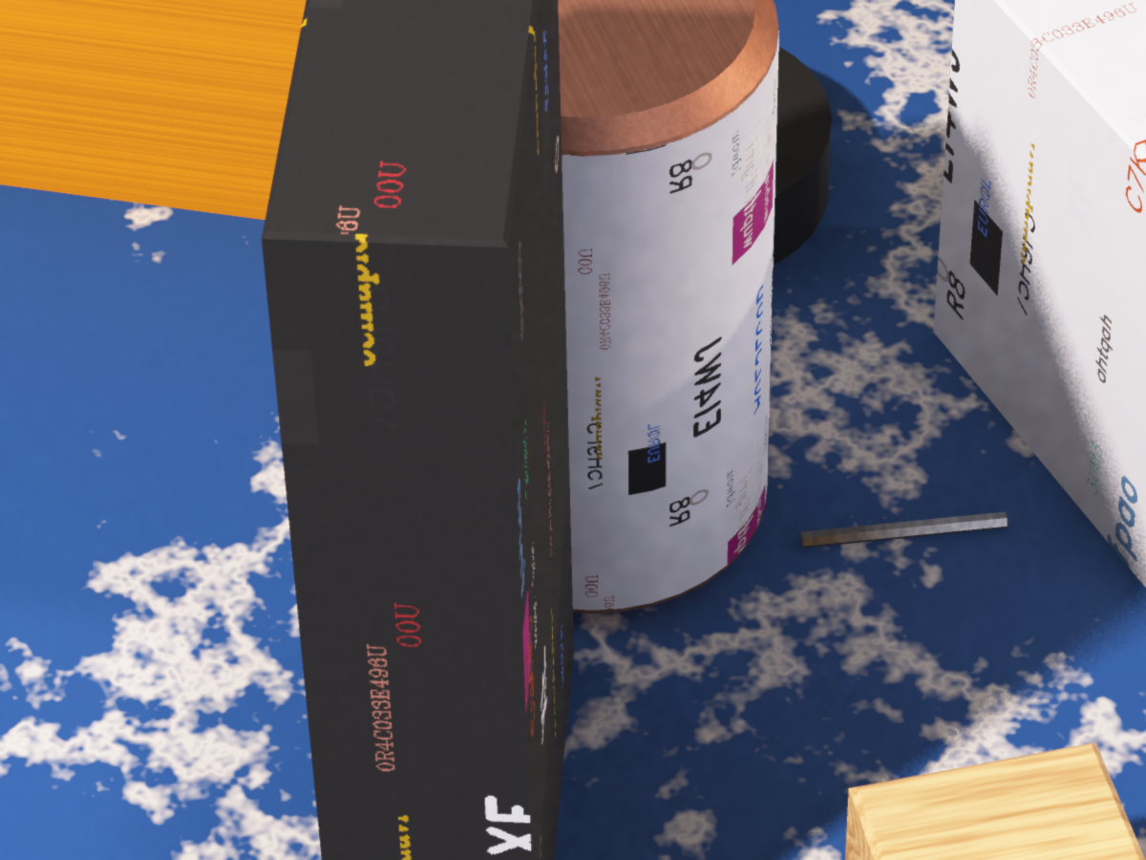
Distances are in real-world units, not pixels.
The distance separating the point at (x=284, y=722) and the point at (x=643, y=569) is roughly 72 mm.
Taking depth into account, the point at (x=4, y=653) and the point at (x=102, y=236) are 116 mm apart.
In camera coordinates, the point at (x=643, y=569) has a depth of 737 mm.
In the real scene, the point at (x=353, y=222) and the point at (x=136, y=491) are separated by 229 mm, point to point.
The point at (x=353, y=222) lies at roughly 555 mm from the camera.
